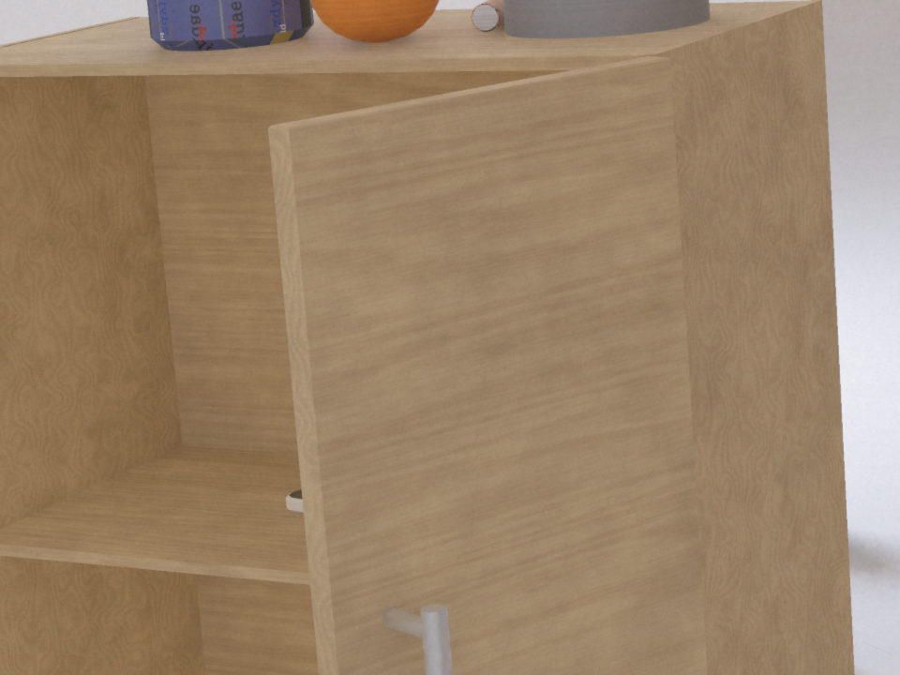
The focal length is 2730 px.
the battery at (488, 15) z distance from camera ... 136cm
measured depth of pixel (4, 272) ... 149cm
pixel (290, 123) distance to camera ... 109cm
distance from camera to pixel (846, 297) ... 317cm
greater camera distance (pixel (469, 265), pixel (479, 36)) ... Pixel (479, 36)
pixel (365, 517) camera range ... 112cm
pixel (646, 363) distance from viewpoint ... 122cm
